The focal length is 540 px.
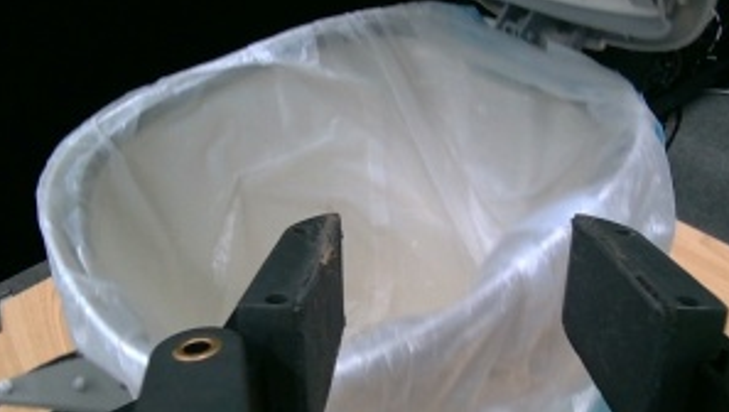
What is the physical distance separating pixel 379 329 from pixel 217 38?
1194 millimetres

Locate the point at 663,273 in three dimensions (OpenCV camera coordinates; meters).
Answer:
(0.046, 0.010, 0.077)

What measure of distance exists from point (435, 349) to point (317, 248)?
5.2 cm

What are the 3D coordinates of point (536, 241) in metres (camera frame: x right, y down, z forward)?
(0.047, 0.010, 0.142)

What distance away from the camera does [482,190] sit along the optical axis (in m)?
0.291

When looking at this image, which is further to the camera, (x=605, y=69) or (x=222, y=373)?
(x=605, y=69)

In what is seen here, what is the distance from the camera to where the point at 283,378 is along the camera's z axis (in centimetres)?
7.5

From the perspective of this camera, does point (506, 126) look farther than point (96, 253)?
Yes

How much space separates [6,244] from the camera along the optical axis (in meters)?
1.242

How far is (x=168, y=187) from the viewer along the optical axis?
263 millimetres

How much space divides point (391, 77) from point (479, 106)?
0.175ft

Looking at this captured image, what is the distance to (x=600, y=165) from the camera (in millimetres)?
172

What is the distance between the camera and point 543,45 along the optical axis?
0.224m

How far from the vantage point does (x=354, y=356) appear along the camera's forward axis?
0.125 meters

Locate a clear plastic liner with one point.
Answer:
(408, 192)

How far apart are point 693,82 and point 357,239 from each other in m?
1.600

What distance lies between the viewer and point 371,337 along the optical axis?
0.128 metres

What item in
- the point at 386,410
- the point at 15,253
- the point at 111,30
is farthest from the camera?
the point at 15,253
